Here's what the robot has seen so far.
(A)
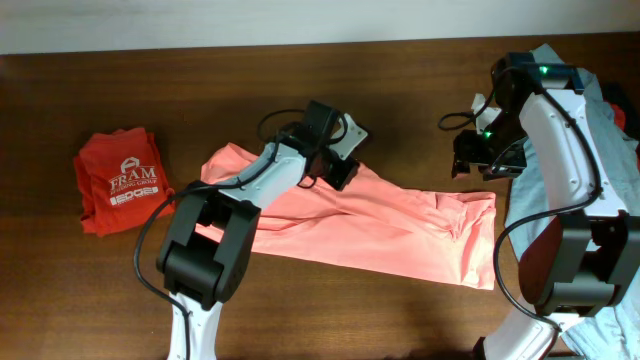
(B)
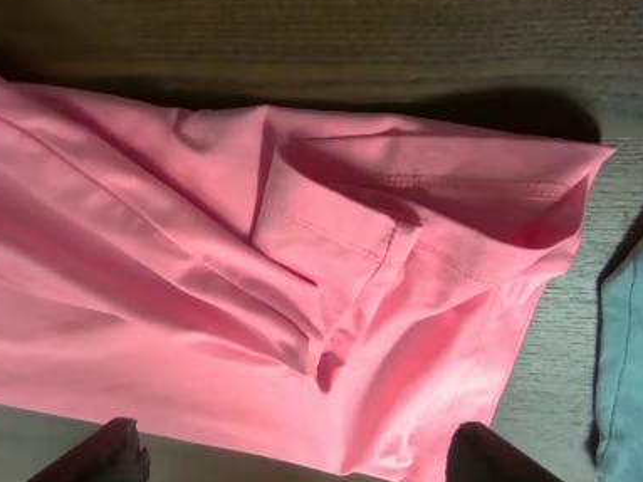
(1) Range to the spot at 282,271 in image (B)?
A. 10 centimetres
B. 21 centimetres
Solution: B. 21 centimetres
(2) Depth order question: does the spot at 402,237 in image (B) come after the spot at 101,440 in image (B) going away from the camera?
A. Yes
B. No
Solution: A. Yes
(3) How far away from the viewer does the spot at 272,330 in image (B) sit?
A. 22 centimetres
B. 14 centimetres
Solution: A. 22 centimetres
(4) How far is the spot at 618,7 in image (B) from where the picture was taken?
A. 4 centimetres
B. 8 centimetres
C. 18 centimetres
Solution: C. 18 centimetres
